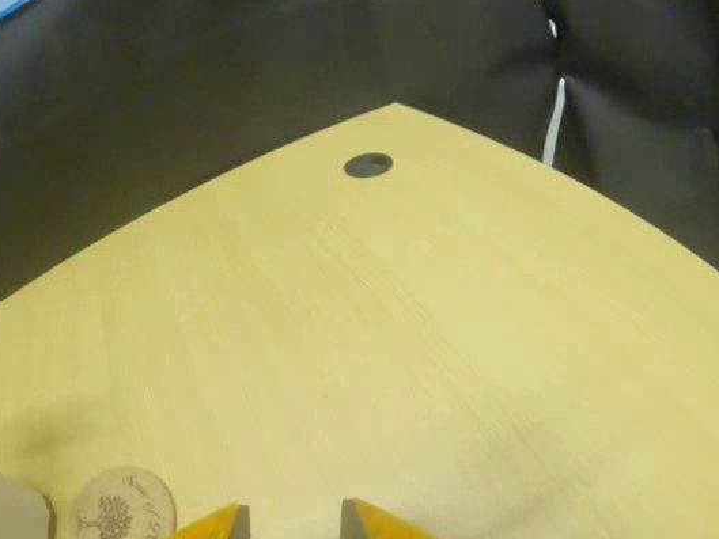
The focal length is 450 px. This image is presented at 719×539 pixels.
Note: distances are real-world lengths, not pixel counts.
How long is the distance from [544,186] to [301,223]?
24.8 centimetres

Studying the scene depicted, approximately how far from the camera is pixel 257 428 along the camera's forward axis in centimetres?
27.8

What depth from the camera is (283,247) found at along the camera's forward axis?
0.423 m

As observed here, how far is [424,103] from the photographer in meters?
0.624

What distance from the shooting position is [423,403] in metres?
0.272

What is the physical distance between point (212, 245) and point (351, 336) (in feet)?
0.708

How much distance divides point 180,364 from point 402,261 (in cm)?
20.8

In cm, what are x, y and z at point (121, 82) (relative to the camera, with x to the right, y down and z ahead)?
(-25.0, -26.1, 42.4)

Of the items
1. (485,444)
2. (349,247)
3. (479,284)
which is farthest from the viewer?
(349,247)

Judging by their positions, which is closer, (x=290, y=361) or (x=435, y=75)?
(x=290, y=361)

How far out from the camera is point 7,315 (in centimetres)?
46.5

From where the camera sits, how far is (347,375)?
300mm

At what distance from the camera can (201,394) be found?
12.16 inches

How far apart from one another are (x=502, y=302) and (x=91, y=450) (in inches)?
13.71

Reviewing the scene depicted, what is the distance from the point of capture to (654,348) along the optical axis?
10.42 inches

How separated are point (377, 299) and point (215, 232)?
22.1 cm

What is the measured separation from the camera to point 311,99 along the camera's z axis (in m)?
0.562

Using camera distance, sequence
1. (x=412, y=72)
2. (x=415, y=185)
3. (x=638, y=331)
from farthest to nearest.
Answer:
(x=412, y=72), (x=415, y=185), (x=638, y=331)

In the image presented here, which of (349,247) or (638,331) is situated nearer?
(638,331)

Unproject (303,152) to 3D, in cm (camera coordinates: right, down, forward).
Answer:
(-6.5, -17.4, 56.4)

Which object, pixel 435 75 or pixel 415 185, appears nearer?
pixel 415 185

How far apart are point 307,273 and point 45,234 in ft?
1.248

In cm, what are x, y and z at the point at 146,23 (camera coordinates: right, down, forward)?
(-20.9, -32.8, 39.1)
